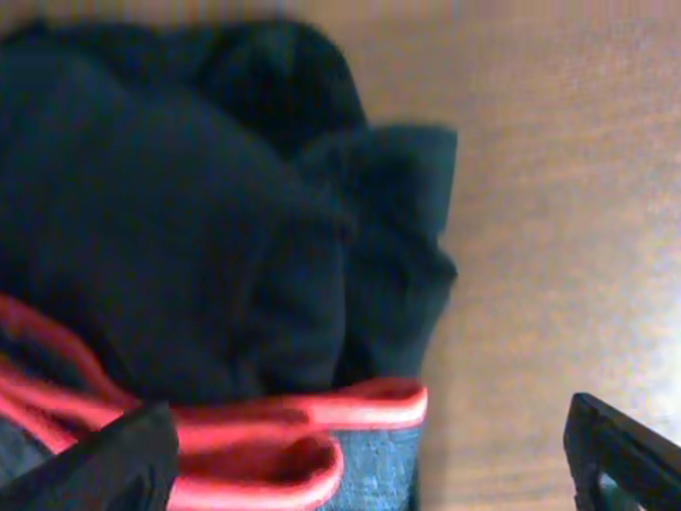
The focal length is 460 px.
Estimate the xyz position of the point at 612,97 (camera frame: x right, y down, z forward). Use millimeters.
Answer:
(134, -78, 217)

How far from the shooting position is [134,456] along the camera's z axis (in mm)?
82

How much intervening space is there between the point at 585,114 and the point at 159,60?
0.21m

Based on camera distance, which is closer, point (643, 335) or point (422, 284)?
point (422, 284)

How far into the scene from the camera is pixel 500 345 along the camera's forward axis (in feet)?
0.78

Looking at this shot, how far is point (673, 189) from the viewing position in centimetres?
21.5

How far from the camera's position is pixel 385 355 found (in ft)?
0.61

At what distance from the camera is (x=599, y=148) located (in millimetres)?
220

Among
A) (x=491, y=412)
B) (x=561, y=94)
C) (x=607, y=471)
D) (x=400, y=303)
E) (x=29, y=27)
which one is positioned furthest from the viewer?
(x=29, y=27)

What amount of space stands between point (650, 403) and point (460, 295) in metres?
0.11

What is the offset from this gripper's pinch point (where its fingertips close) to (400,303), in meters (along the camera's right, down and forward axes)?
(0.019, -0.014, 0.096)

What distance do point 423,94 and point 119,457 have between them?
210 mm

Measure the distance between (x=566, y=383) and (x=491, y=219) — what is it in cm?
9.6

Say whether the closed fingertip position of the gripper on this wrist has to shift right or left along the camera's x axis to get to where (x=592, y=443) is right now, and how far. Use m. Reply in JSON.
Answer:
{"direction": "right", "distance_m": 0.040}

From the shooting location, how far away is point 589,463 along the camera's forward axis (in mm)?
82

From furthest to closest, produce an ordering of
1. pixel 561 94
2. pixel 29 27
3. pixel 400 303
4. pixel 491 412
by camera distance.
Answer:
pixel 29 27
pixel 491 412
pixel 561 94
pixel 400 303

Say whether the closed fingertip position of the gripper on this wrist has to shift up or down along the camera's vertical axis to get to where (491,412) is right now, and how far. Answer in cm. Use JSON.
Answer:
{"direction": "down", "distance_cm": 5.1}

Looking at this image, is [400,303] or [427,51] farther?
[427,51]

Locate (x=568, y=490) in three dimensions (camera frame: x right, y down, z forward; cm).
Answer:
(12.4, 12.8, 23.9)

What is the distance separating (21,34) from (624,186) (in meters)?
0.34

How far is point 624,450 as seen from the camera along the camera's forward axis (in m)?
0.07

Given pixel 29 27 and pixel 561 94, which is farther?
pixel 29 27

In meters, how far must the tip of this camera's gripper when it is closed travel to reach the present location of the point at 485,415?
0.17

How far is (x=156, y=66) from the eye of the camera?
0.749 ft

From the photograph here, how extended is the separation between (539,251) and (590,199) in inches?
1.43

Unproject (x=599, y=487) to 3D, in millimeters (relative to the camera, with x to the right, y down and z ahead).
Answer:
(47, 42, 80)

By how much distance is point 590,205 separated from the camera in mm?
223
